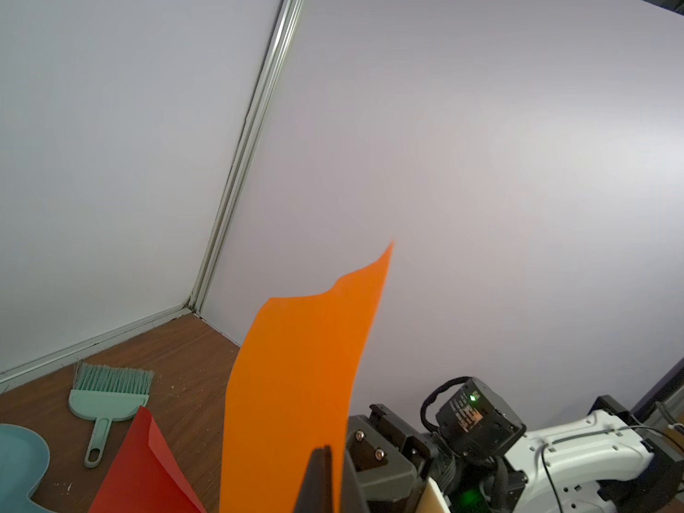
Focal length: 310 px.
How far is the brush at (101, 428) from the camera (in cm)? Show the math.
Real span ≈ 17.0 cm
Edges: (92, 467), (115, 368)
Apparent span = √((115 - 92)² + (467 - 368)²) = 102 px
Distance from the camera = focal length × real span / apparent span = 310 × 17.0 / 102 = 51.7 cm
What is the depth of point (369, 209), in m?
0.698
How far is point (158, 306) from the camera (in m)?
0.760
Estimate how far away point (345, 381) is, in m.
0.101
